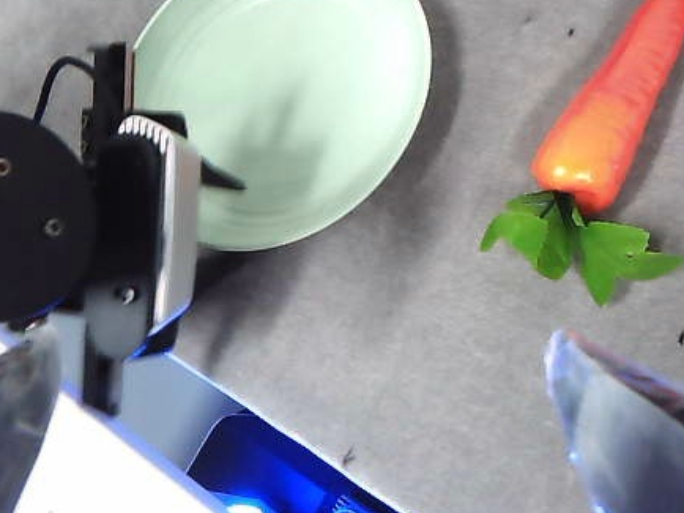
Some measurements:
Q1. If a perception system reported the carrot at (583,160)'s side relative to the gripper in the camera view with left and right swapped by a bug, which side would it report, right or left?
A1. Left.

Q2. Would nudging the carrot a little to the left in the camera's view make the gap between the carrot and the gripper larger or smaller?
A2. Smaller.

